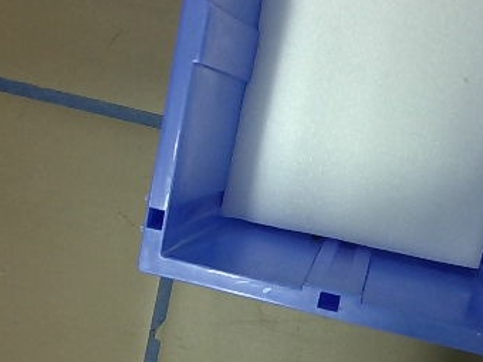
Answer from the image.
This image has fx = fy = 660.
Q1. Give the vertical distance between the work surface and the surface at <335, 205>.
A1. 3.1 centimetres

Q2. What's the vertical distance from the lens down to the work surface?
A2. 45.3 centimetres

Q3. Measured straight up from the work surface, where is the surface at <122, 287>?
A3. 0.0 centimetres

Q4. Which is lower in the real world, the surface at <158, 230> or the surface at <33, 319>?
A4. The surface at <33, 319>

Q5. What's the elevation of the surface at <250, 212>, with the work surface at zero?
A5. 3.3 centimetres

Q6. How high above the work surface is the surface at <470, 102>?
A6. 2.7 centimetres

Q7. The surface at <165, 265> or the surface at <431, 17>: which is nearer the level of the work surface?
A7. The surface at <431, 17>

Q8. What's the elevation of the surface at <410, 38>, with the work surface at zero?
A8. 2.8 centimetres

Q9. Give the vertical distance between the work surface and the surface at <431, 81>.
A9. 2.8 centimetres

